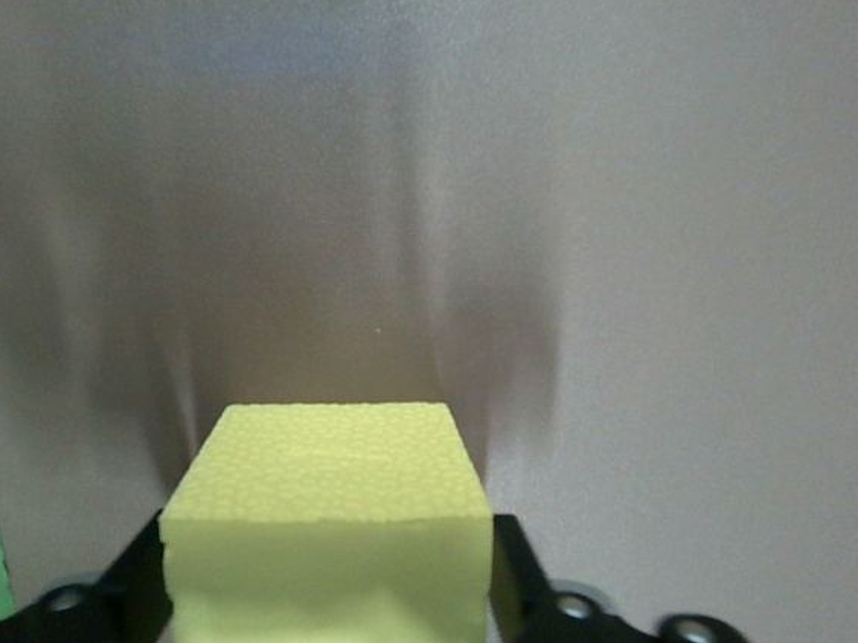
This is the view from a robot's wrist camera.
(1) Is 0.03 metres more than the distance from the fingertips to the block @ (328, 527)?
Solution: no
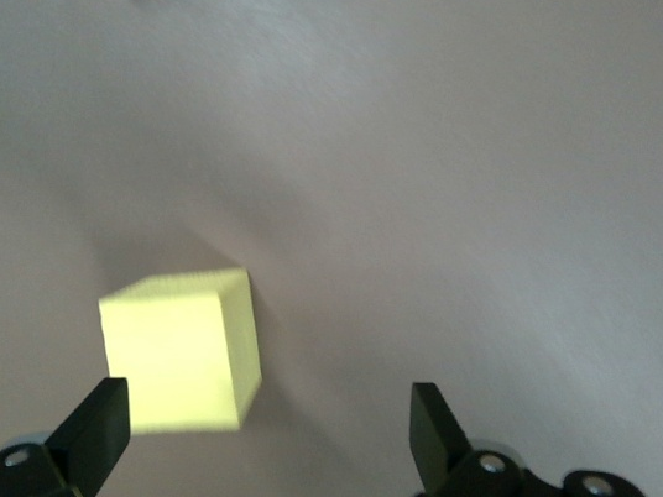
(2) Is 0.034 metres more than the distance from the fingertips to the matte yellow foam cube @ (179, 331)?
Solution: no
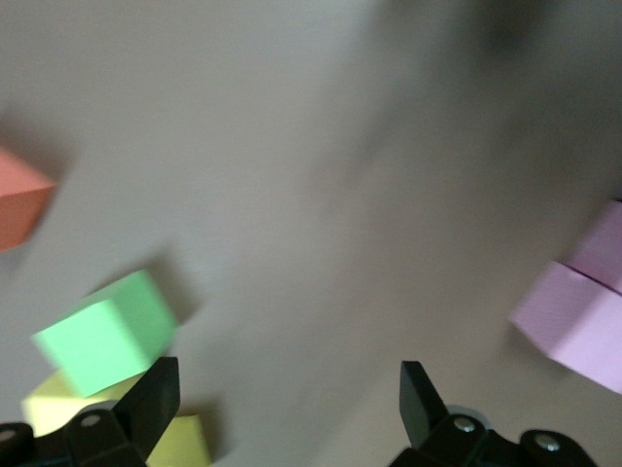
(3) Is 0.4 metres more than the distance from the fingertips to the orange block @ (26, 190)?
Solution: yes
